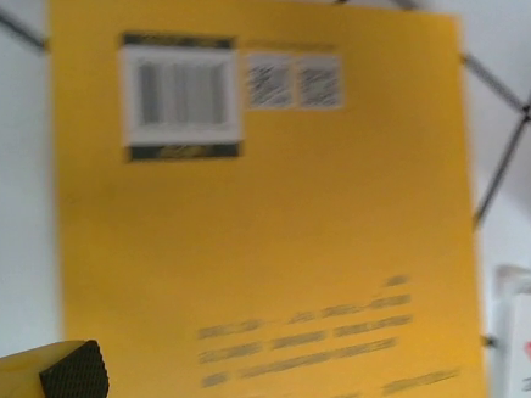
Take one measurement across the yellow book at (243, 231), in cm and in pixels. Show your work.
True size ≈ 13.9 cm
Edge pixels: (59, 240), (471, 222)
Size in the image = √((471 - 59)² + (240 - 222)²) = 412 px
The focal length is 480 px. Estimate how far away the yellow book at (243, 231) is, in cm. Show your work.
Depth = focal length × true size / size in the image = 480 × 13.9 / 412 = 16.2 cm
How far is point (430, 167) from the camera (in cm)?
17.9
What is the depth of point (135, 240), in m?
0.137
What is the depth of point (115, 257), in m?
0.135
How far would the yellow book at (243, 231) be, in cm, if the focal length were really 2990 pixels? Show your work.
Depth = focal length × true size / size in the image = 2990 × 13.9 / 412 = 100.9 cm
